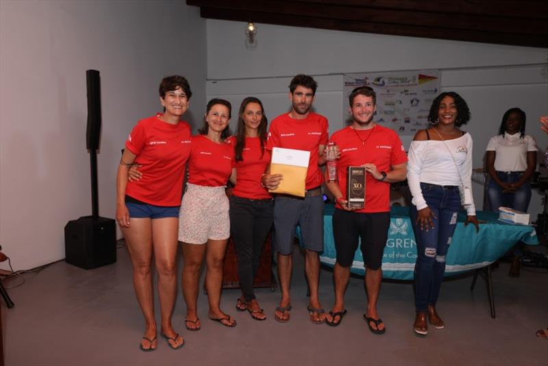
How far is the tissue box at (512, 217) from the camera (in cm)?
296.1
